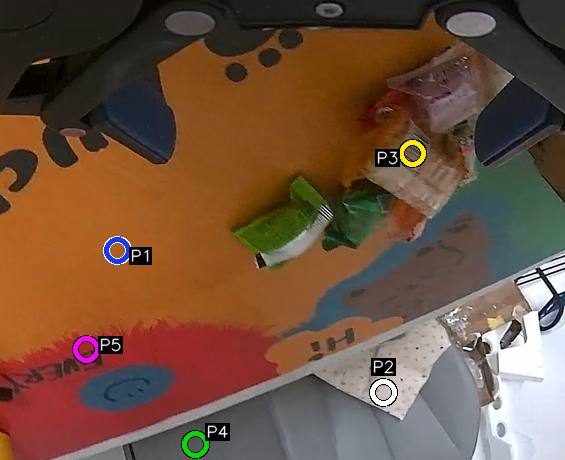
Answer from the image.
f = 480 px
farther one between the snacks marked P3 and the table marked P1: The table
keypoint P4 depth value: 186.9 cm
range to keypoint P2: 102.0 cm
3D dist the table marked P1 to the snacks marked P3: 18.5 cm
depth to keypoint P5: 35.2 cm
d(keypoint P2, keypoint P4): 117.4 cm
